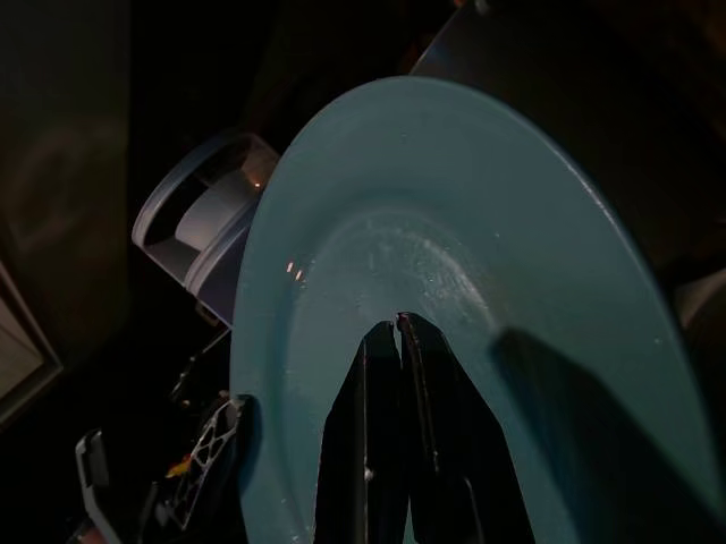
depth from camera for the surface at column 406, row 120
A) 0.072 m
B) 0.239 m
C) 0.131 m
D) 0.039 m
C
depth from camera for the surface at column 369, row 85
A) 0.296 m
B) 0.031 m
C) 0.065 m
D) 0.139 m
D
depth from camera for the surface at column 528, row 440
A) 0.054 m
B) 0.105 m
B
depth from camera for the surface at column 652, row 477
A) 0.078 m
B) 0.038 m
A
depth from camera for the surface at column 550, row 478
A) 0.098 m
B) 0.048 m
A
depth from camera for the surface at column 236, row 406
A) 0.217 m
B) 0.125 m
A
